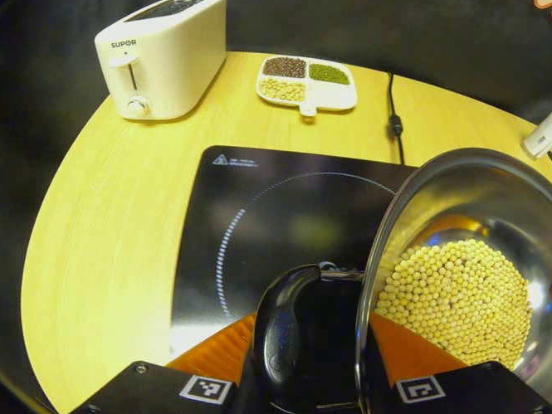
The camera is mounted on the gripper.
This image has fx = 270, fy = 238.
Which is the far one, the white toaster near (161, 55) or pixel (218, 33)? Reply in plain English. It's pixel (218, 33).
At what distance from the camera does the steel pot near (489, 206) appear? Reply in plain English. Depth: 18.2cm.
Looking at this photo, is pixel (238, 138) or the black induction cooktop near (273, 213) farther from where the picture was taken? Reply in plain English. I think pixel (238, 138).
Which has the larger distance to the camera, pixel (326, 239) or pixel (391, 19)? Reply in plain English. It would be pixel (391, 19).
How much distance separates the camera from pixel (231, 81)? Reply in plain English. The camera is 37.8cm from pixel (231, 81).
